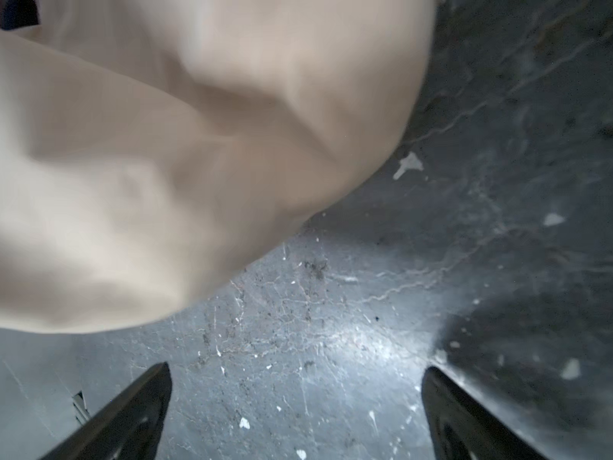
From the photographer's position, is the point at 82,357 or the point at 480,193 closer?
the point at 480,193

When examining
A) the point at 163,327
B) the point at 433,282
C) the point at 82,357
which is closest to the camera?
the point at 433,282

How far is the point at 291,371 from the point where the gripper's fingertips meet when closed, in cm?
6.6

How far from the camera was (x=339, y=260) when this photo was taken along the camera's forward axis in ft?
0.410

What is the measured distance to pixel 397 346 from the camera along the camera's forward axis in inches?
4.52

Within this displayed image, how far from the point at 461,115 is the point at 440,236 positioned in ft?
0.132

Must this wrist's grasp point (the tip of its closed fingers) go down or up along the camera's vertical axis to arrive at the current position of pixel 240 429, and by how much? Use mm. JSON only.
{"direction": "down", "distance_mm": 90}

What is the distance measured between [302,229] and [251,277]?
51 mm

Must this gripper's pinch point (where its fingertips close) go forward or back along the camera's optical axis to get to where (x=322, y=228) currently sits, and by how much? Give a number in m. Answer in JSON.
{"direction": "forward", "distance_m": 0.033}

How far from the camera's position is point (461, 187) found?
0.306 feet

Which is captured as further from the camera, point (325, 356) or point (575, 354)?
point (325, 356)

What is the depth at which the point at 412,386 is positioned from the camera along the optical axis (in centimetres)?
11.4

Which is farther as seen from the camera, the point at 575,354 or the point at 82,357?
the point at 82,357

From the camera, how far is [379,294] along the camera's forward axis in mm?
116

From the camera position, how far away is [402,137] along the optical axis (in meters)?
0.102

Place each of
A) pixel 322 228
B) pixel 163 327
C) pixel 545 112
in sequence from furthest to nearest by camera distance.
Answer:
pixel 163 327 → pixel 322 228 → pixel 545 112

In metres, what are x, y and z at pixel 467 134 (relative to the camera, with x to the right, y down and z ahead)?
(0.055, -0.031, 0.090)

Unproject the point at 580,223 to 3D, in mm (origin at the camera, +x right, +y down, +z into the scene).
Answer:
(80, -2, 79)

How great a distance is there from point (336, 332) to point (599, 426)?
9.0 cm

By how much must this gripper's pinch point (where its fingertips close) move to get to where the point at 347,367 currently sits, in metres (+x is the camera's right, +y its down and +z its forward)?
(0.025, 0.015, 0.037)

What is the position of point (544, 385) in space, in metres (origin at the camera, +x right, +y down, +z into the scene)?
(0.079, 0.048, 0.089)

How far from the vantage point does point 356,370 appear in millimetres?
128

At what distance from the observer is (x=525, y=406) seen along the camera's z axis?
9.2 cm

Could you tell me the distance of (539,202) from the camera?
8.3cm

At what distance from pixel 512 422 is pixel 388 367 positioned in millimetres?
44

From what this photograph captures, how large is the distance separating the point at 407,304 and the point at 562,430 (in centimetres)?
5.7

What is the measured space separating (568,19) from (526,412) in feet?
0.378
